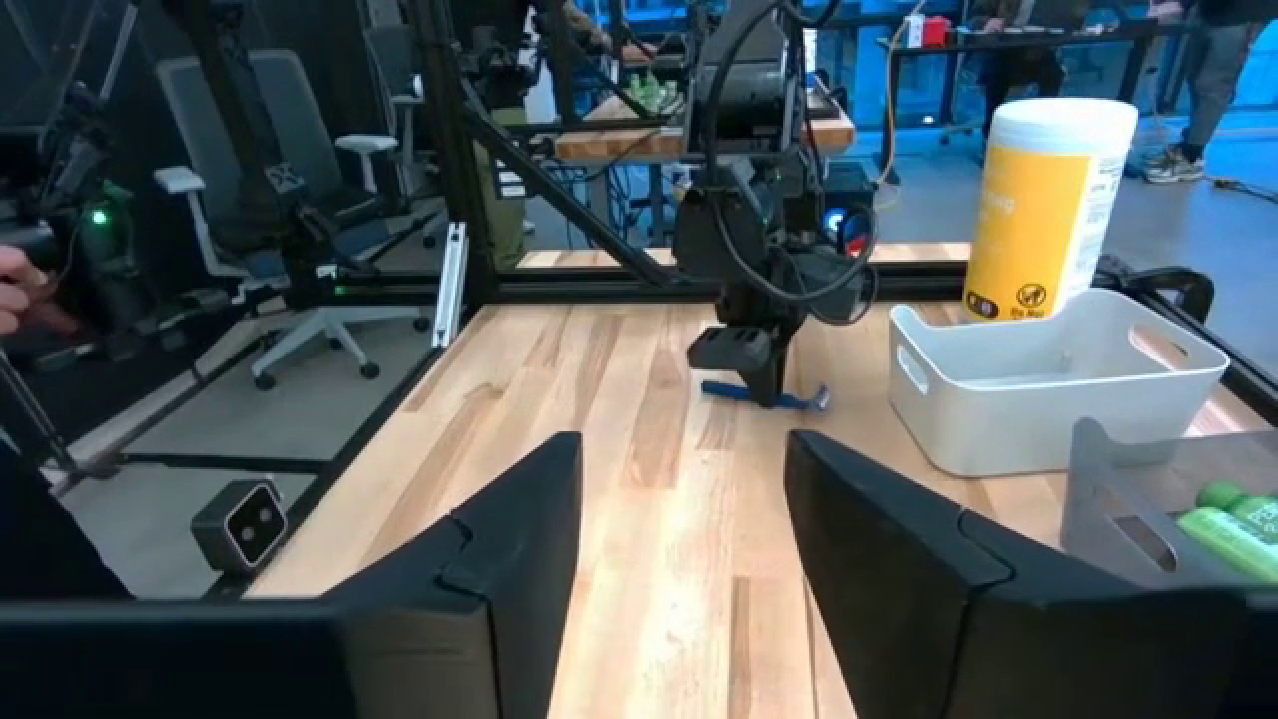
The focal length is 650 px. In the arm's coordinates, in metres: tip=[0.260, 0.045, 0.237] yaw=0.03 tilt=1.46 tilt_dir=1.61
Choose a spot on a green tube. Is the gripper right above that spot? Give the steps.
Green tube: at (1235, 542)
Going straight down, the gripper lands: below the picture
Gap right in the picture: about 0.300 m
Gap up in the picture: about 0.185 m
Picture right, in the arm's axes = (cos(yaw), sin(yaw)) = (cos(0.03), sin(0.03)) = (1.000, 0.030)
Picture up, in the arm's axes = (-sin(yaw), cos(yaw)) = (-0.030, 1.000)
Move = gap right * picture right + gap up * picture up = 0.300 * (1.000, 0.030) + 0.185 * (-0.030, 1.000) = (0.294, 0.194) m
Target = tip + move = (0.260, 0.045) + (0.294, 0.194) = (0.554, 0.239) m
Distance to move = sqrt(0.294^2 + 0.194^2) = 0.352 m
Lined up (within 0.02 m)? 0.352 >= 0.02, so no
